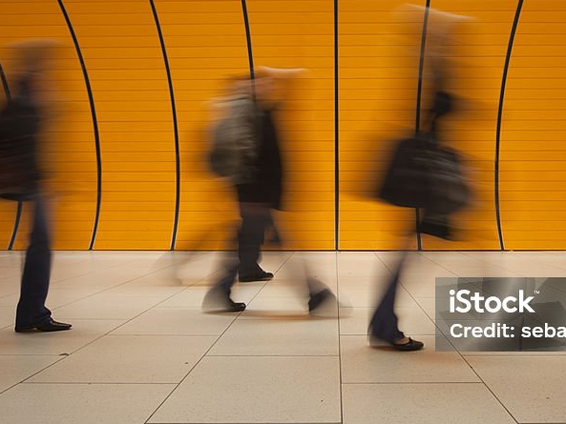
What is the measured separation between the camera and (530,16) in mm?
10178

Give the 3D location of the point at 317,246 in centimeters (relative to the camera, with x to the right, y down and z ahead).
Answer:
(72, 70, 1191)

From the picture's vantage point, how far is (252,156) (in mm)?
5613

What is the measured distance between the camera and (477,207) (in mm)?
4068

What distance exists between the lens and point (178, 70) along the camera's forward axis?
37.5ft

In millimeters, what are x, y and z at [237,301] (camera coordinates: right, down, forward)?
(-485, 978, 6422)

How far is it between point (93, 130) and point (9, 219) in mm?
2581

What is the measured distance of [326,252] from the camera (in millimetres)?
11812

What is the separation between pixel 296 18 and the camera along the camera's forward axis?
10781mm

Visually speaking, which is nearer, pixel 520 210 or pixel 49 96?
pixel 49 96

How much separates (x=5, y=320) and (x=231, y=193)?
233 cm

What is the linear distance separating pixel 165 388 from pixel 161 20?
9.00m

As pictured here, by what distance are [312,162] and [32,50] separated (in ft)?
23.3

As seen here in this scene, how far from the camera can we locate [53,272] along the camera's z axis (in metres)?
9.09

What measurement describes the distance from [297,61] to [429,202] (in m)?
7.63

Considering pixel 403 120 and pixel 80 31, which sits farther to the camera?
pixel 80 31

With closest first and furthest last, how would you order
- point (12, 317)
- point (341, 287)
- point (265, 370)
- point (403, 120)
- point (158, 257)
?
point (265, 370) → point (403, 120) → point (12, 317) → point (341, 287) → point (158, 257)

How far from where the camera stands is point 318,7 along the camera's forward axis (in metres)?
10.6

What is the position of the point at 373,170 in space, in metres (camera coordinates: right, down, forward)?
(0.71, -0.32, 4.44)

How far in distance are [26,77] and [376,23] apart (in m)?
7.21

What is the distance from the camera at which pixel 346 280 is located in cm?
789

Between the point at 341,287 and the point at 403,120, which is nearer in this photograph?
the point at 403,120

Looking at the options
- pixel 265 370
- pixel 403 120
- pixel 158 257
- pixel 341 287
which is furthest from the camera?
pixel 158 257
